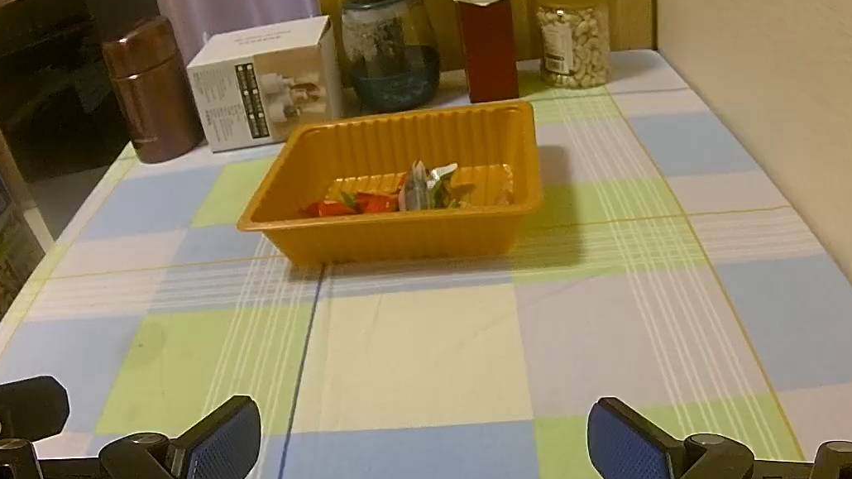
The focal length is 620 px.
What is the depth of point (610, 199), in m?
0.592
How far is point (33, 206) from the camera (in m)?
1.164
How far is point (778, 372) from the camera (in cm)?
39.1
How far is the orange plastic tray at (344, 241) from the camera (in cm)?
56.8
